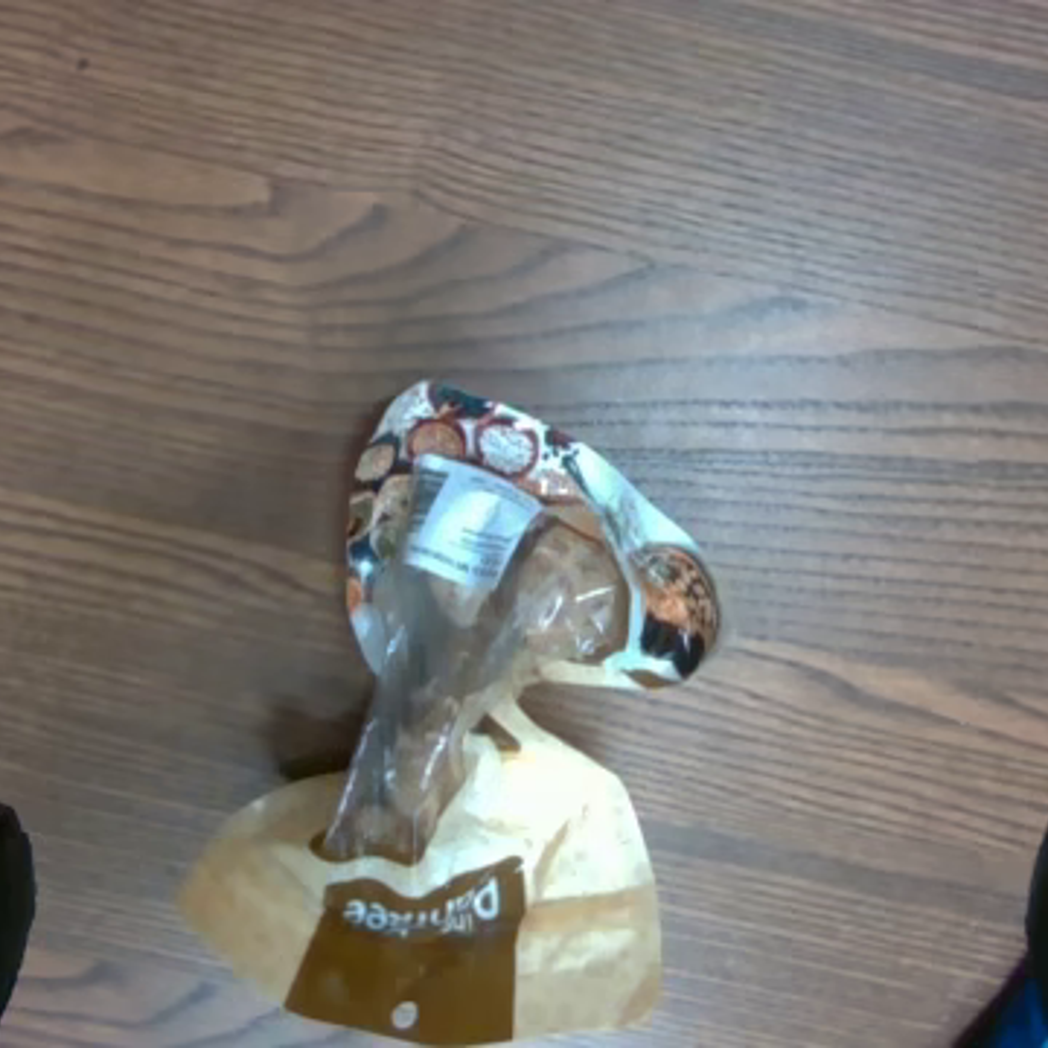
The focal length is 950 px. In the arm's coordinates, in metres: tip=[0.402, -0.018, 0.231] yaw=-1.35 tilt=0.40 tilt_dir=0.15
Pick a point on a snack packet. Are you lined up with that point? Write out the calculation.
Snack packet: pixel (417, 892)
Where the gripper would land: (493, 603)
Error right in the image ≈ -0.022 m
Error up in the image ≈ -0.089 m
Image right, in the arm's axes = (cos(yaw), sin(yaw)) = (cos(-1.35), sin(-1.35)) = (0.219, -0.976)
Image up, in the arm's axes = (-sin(yaw), cos(yaw)) = (0.976, 0.219)
Move = error right * image right + error up * image up = -0.022 * (0.219, -0.976) + (-0.089) * (0.976, 0.219) = (-0.092, 0.002) m
Target = tip + move = (0.402, -0.018) + (-0.092, 0.002) = (0.310, -0.016) m
Length of the move = sqrt((-0.092)^2 + 0.002^2) = 0.092 m
Lined up (within 0.02 m)? 0.092 >= 0.02, so no
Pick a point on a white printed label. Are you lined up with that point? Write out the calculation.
White printed label: pixel (470, 519)
Where the gripper would land: (493, 603)
Error right in the image ≈ -0.008 m
Error up in the image ≈ 0.025 m
Image right, in the arm's axes = (cos(yaw), sin(yaw)) = (cos(-1.35), sin(-1.35)) = (0.219, -0.976)
Image up, in the arm's axes = (-sin(yaw), cos(yaw)) = (0.976, 0.219)
Move = error right * image right + error up * image up = -0.008 * (0.219, -0.976) + 0.025 * (0.976, 0.219) = (0.023, 0.013) m
Target = tip + move = (0.402, -0.018) + (0.023, 0.013) = (0.425, -0.005) m
Length of the move = sqrt(0.023^2 + 0.013^2) = 0.026 m
Lined up (within 0.02 m)? 0.026 >= 0.02, so no
